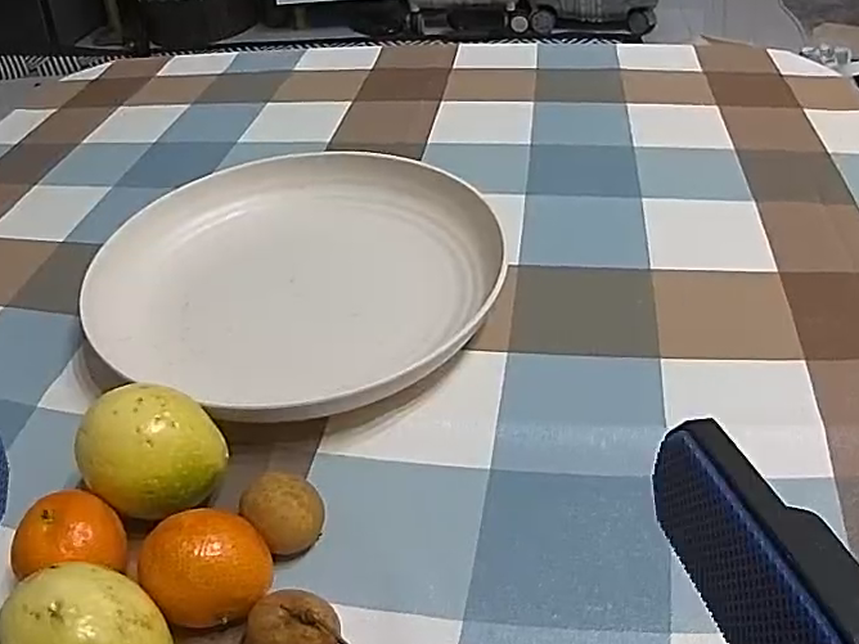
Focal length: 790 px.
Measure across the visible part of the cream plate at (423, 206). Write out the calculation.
Actual span ≈ 19.3 cm
Edges: (80, 325), (505, 254)
Apparent span = √((505 − 80)² + (325 − 254)²) = 431 px
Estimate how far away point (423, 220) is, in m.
0.404
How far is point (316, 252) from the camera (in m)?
0.396
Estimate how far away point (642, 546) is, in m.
0.229
